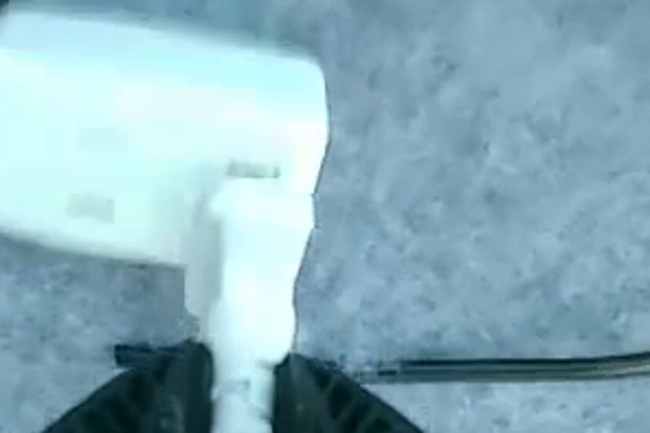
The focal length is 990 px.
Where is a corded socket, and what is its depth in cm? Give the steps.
Position in the image: (97, 126)
Opposite edges: (100, 256), (139, 19)
Apparent size = √((139 − 100)² + (256 − 19)²) = 240 px
Actual size ≈ 3.5 cm
Depth = focal length × actual size / apparent size = 990 × 3.5 / 240 = 14.4 cm
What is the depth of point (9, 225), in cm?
14.2
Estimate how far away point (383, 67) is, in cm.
14.0
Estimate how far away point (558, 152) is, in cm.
15.0
